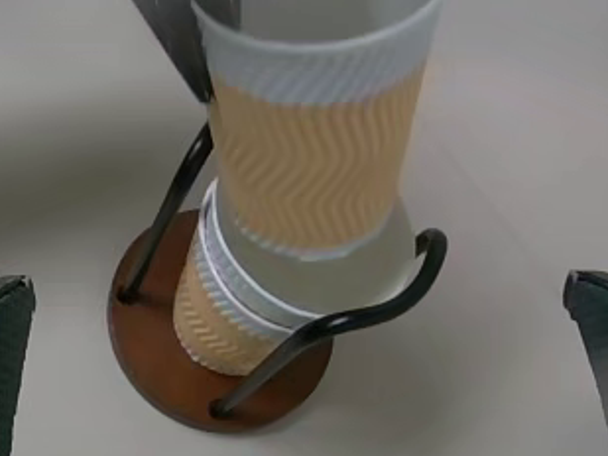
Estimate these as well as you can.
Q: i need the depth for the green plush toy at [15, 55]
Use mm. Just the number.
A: no green plush toy in this image
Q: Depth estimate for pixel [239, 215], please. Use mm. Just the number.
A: 236
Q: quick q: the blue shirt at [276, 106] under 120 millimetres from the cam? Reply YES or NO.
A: not in frame
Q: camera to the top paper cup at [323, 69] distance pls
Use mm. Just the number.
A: 183
